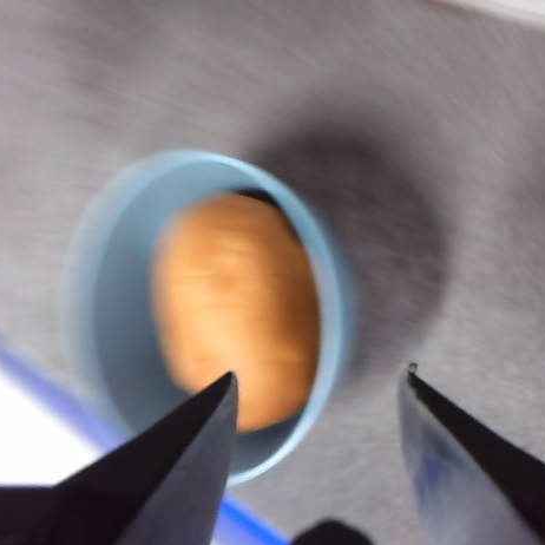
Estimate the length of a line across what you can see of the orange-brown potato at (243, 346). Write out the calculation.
True size ~ 8.5 cm
Opposite edges: (216, 198), (258, 428)
Apparent size = sqrt((258 - 216)**2 + (428 - 198)**2) = 234 px
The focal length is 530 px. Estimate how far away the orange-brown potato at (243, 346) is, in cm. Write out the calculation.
Distance from the camera = focal length * true size / apparent size = 530 * 8.5 / 234 = 19.3 cm
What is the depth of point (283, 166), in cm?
23.2
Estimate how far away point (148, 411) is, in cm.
22.3
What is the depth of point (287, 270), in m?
0.189
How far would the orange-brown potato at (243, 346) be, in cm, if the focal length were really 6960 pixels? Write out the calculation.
Distance from the camera = focal length * true size / apparent size = 6960 * 8.5 / 234 = 252.8 cm
